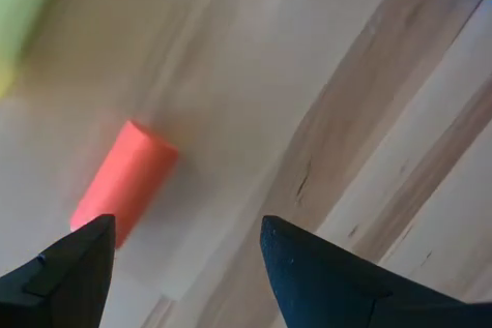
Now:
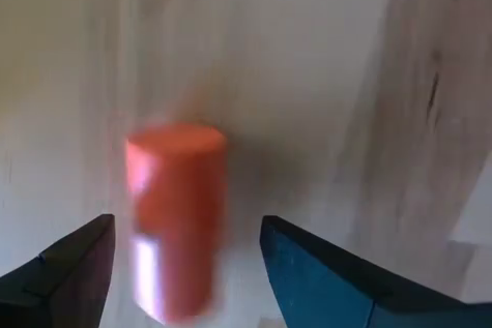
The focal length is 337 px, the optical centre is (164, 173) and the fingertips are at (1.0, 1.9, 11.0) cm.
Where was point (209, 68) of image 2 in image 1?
[195, 110]
